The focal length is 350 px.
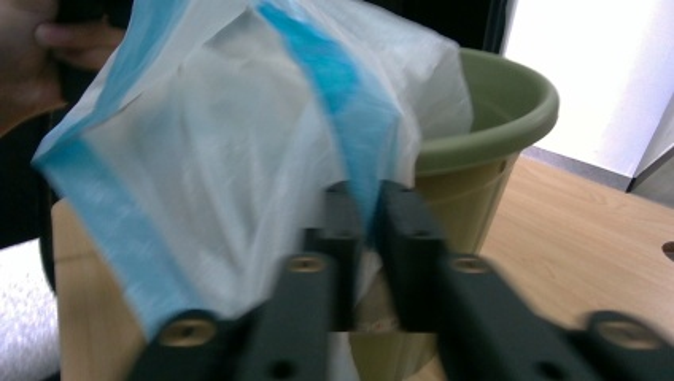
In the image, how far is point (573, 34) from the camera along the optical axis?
4.663ft

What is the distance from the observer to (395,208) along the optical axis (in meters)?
0.084

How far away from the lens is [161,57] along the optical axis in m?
0.134

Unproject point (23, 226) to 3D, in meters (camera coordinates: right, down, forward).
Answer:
(-0.949, 0.110, 1.040)

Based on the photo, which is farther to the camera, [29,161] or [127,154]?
[29,161]

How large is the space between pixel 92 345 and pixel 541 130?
13.73 inches

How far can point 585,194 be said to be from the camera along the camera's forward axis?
439mm

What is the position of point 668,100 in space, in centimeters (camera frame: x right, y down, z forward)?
(125.8, -33.9, 130.4)

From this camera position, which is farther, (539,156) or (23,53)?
(539,156)

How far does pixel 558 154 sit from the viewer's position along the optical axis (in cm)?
165.0

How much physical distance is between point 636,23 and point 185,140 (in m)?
1.745

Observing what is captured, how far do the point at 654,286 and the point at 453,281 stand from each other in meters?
0.369

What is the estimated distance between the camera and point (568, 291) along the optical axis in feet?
1.012

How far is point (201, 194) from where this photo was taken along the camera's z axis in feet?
0.402

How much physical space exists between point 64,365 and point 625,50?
6.010ft

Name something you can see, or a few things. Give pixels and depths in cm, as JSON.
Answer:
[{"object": "blue strip", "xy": [350, 119], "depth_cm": 10.1}]

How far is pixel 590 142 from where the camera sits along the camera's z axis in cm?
153.7

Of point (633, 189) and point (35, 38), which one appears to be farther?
point (633, 189)
